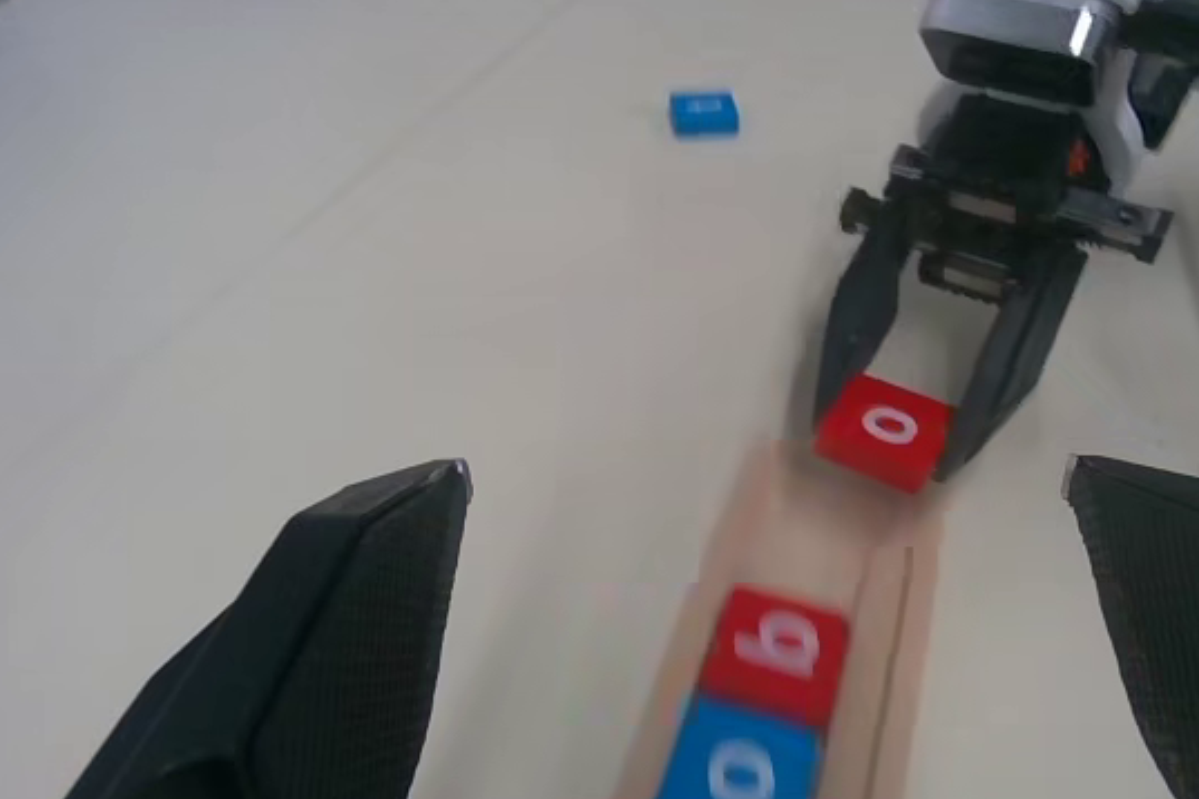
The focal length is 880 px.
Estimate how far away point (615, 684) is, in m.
0.22
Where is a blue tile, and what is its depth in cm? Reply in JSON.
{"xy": [740, 782], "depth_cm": 19.6}
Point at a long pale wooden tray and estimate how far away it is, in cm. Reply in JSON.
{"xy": [811, 532], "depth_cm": 25.3}
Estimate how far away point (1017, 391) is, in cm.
24.6
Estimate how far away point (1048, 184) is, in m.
0.23
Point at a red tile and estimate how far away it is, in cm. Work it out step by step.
Location: (780, 648)
Endpoints: (714, 635), (840, 675)
Size in pixels = sqrt((840 - 714)^2 + (675 - 635)^2) = 132 px
Actual size ≈ 3.2 cm
Depth = focal length * actual size / size in pixels = 880 * 3.2 / 132 = 21.3 cm
